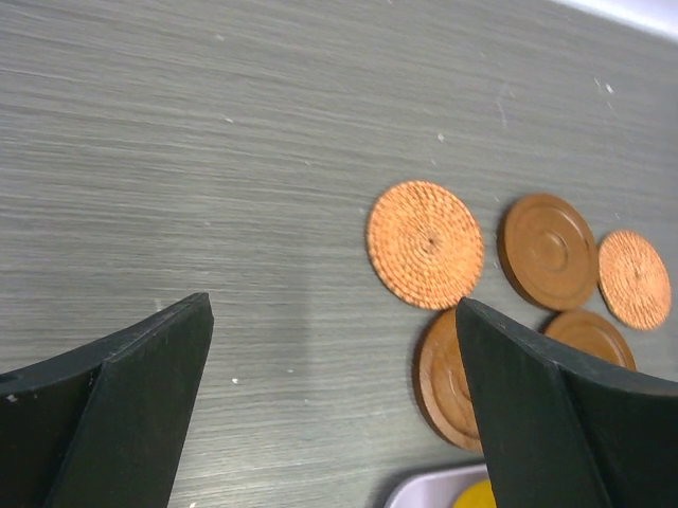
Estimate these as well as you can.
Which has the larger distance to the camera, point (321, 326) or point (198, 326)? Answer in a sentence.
Point (321, 326) is the more distant one.
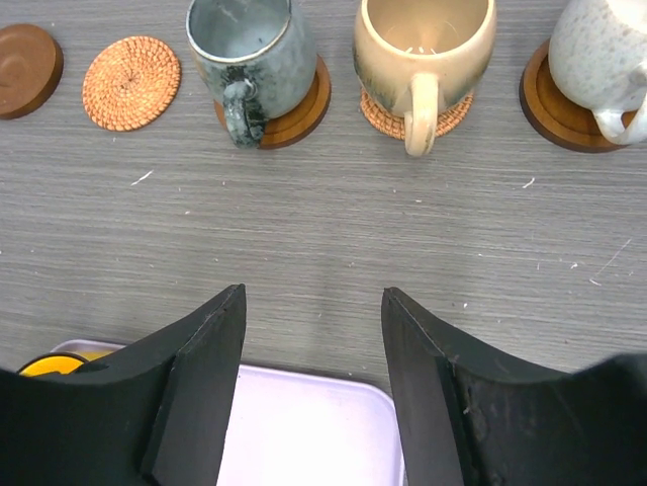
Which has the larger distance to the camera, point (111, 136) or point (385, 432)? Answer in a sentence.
Point (111, 136) is the more distant one.
